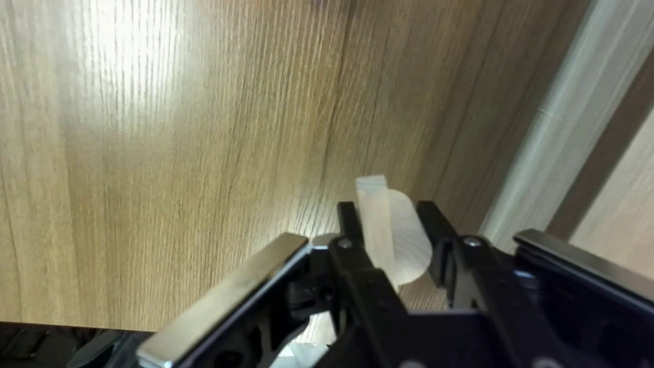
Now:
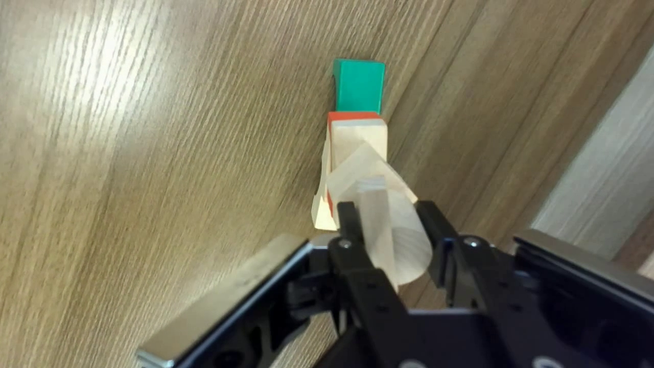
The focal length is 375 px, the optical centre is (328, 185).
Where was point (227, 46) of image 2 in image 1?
out of view
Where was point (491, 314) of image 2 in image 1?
on the gripper
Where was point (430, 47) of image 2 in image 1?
out of view
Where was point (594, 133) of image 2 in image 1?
out of view
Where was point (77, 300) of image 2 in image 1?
[76, 166]
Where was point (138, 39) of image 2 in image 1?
out of view
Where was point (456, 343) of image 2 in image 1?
on the gripper
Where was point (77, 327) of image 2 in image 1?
[88, 200]
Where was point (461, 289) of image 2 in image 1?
on the gripper
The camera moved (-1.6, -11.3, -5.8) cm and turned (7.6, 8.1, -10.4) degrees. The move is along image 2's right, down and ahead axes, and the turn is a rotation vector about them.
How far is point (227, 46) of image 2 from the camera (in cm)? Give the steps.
In image 1: out of view, so can't triangulate
Depth ≈ 25.9 cm
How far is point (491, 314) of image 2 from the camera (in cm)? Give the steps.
In image 1: it moves with the camera, so can't triangulate
Depth ≈ 8.6 cm
